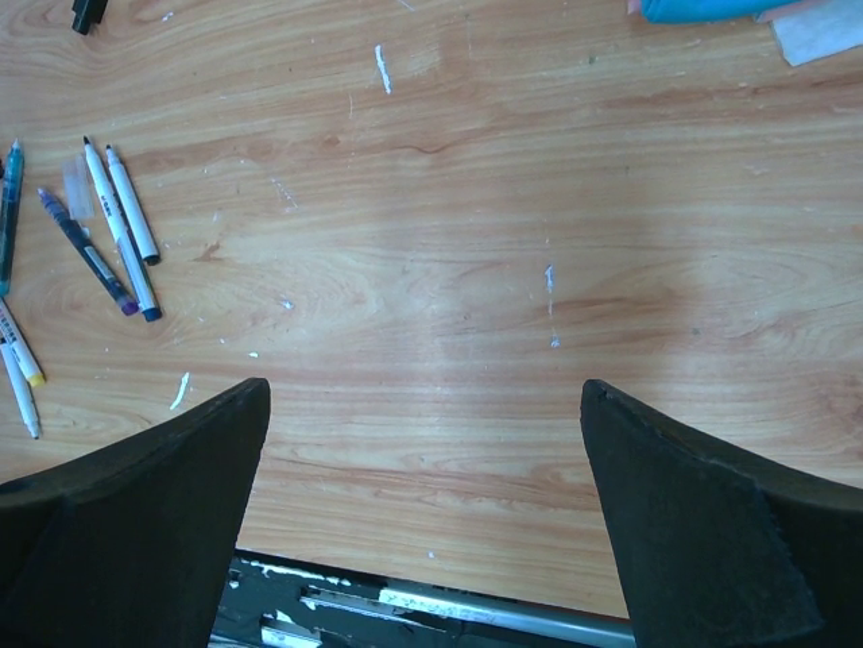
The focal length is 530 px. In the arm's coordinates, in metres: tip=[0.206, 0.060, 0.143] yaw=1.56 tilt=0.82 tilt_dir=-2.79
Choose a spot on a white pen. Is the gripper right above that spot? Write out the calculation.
White pen: pixel (115, 219)
Spot straight below the gripper: (505, 330)
Gap right in the picture ≈ -0.267 m
Gap up in the picture ≈ 0.063 m
Picture right, in the arm's axes = (cos(yaw), sin(yaw)) = (cos(1.56), sin(1.56)) = (0.011, 1.000)
Picture up, in the arm's axes = (-sin(yaw), cos(yaw)) = (-1.000, 0.011)
Move = gap right * picture right + gap up * picture up = -0.267 * (0.011, 1.000) + 0.063 * (-1.000, 0.011) = (-0.066, -0.266) m
Target = tip + move = (0.206, 0.060) + (-0.066, -0.266) = (0.140, -0.206) m
Distance to move = sqrt((-0.066)^2 + (-0.266)^2) = 0.274 m
Lined up (within 0.02 m)? 0.274 >= 0.02, so no
